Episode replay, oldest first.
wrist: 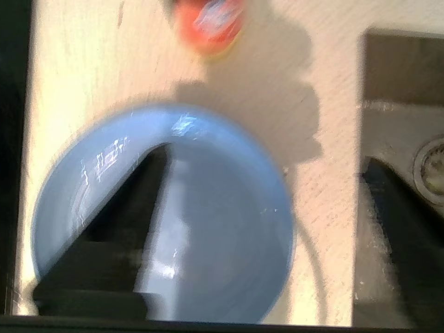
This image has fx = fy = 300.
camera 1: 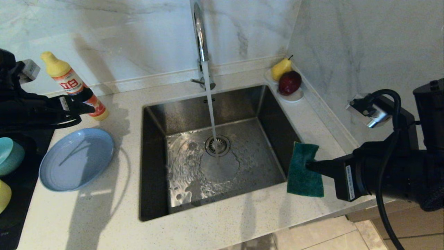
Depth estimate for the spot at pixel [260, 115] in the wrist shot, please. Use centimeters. 27.1 cm
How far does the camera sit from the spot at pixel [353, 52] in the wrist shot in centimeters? 28.0 cm
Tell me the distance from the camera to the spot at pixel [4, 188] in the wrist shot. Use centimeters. 25.6 cm
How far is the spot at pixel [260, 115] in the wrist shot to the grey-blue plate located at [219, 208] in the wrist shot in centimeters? 9.1 cm
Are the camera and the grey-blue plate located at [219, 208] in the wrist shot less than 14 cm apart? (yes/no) no
